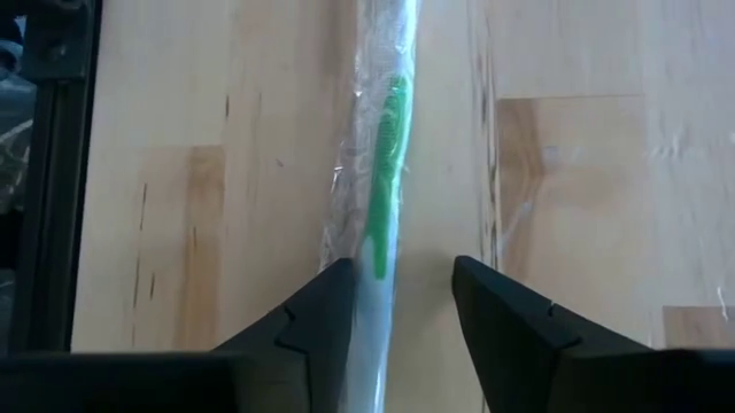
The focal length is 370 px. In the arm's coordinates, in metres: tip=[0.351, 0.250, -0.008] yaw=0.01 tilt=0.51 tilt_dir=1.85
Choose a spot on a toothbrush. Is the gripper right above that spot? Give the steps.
Toothbrush: pixel (385, 172)
Going straight down, the gripper lands at: (410, 269)
Error right in the picture ≈ -0.006 m
Error up in the picture ≈ 0.026 m
Picture right, in the arm's axes = (cos(yaw), sin(yaw)) = (cos(0.01), sin(0.01)) = (1.000, 0.010)
Picture up, in the arm's axes = (-sin(yaw), cos(yaw)) = (-0.010, 1.000)
Move = error right · picture right + error up · picture up = -0.006 · (1.000, 0.010) + 0.026 · (-0.010, 1.000) = (-0.006, 0.026) m
Target = tip + move = (0.351, 0.250) + (-0.006, 0.026) = (0.345, 0.276) m
Length of the move = √((-0.006)² + 0.026²) = 0.027 m
Lined up (within 0.02 m)? 0.027 ≥ 0.02, so no
